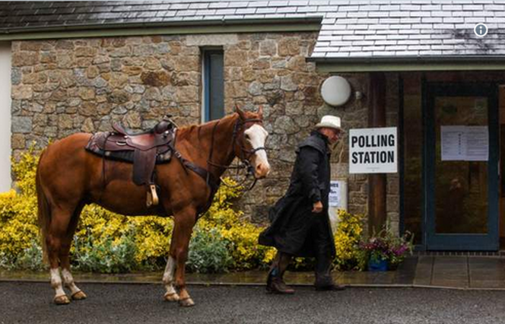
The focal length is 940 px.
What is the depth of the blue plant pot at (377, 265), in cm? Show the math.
Edges: (368, 265), (388, 265)
Physical size ≈ 25.4 cm
Apparent size = 388 − 368 = 20 px
Depth = focal length × physical size ÷ apparent size = 940 × 25.4 ÷ 20 = 1193.8 cm
